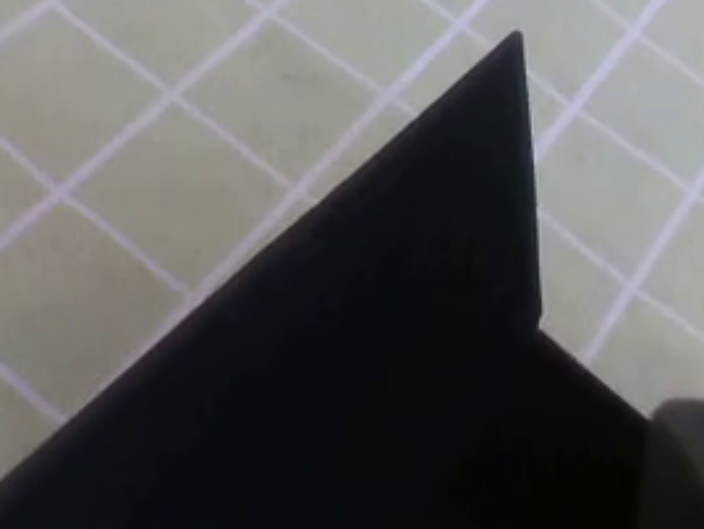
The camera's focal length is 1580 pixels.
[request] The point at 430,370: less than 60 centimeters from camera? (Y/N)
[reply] Y
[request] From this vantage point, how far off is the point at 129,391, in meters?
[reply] Estimated at 0.234 meters.
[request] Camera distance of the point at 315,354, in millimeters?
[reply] Close to 277 millimeters.
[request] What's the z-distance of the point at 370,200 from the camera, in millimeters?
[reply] The camera is 277 millimeters from the point at 370,200.
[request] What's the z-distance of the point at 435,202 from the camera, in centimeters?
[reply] Around 29.7 centimeters.
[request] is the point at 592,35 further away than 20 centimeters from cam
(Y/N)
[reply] Y
